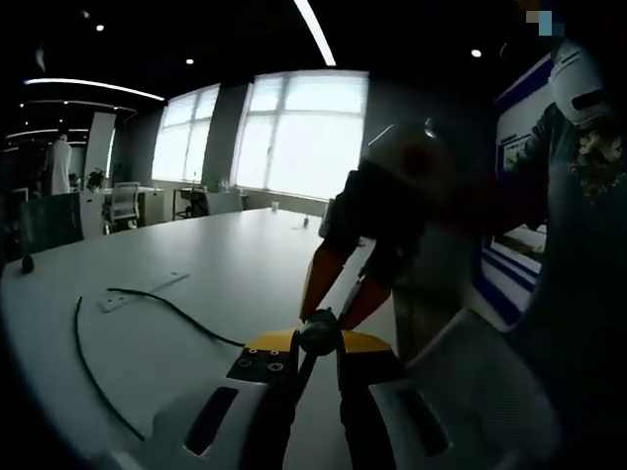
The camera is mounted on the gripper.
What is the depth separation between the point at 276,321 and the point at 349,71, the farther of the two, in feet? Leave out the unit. 5.6
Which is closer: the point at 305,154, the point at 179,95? point at 305,154
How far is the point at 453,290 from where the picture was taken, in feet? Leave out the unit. 7.1
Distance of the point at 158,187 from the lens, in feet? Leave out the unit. 12.1
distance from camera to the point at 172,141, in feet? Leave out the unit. 11.4
